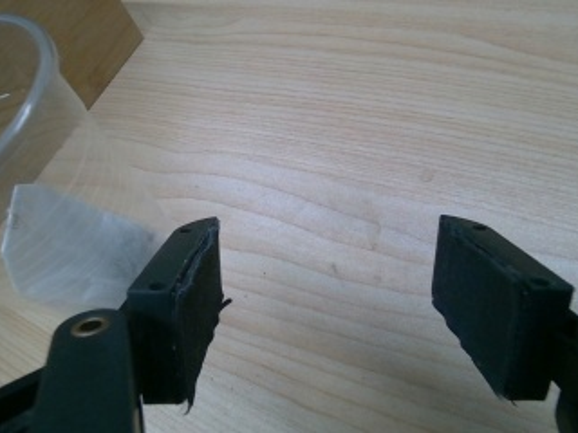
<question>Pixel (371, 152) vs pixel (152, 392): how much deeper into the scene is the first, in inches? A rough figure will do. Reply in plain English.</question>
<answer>Roughly 4 inches farther from the camera.</answer>
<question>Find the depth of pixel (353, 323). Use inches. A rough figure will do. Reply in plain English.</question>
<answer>5 inches or so.</answer>
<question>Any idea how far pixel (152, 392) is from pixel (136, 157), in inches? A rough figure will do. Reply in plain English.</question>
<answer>Roughly 6 inches in a straight line.</answer>
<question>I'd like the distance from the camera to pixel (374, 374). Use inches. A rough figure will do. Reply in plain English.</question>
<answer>It's 5 inches away.</answer>
